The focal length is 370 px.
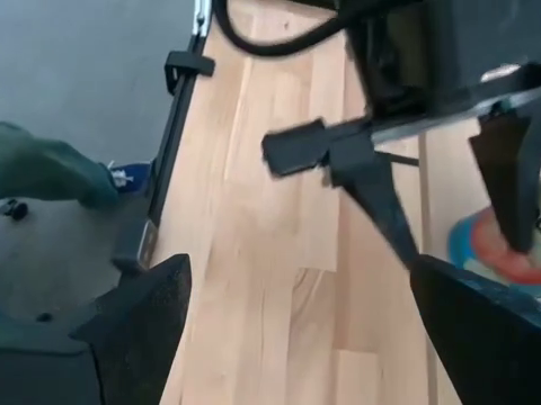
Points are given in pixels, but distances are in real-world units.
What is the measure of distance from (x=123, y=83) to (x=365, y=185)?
1.511 m

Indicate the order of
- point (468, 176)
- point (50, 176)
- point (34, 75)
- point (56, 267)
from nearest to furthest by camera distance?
1. point (468, 176)
2. point (50, 176)
3. point (56, 267)
4. point (34, 75)

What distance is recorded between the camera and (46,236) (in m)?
1.196

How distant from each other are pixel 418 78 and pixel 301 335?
0.280 m

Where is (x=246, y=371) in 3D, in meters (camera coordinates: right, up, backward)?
(-0.023, -0.160, -0.343)

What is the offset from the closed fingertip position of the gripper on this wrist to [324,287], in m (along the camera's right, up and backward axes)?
(0.045, -0.071, -0.278)

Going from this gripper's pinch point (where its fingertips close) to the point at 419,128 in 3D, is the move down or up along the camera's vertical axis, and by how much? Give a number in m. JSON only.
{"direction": "up", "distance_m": 0.059}

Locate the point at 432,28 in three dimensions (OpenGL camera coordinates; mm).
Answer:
(61, 66, -138)

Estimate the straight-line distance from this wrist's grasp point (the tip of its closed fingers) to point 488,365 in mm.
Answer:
50

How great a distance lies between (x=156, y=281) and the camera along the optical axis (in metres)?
0.084

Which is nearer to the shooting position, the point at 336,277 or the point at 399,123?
the point at 399,123

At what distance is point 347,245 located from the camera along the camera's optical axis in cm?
41.0

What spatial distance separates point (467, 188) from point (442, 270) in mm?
225

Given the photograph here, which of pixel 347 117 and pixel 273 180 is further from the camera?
pixel 347 117

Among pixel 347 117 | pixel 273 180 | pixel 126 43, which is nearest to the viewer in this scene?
pixel 273 180

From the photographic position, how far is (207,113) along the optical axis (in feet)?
1.489

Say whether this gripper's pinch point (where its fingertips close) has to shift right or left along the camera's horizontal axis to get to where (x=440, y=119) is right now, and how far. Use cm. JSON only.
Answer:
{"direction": "right", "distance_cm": 7.7}

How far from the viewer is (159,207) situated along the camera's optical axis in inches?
15.57

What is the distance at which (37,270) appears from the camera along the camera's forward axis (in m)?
1.149

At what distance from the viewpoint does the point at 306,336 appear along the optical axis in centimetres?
36.4

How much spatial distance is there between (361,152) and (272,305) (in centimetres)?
23.8

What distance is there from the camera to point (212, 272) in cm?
37.6

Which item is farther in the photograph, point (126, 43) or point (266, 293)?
point (126, 43)

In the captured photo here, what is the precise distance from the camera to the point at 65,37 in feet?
5.000

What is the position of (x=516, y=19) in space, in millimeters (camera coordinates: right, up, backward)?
(87, 64, -128)

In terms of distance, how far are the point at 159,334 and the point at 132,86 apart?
5.144 ft

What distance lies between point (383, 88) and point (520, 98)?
0.069 m
